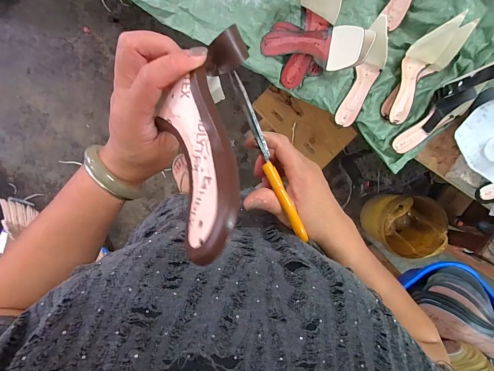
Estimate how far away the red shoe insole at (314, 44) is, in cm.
58.8
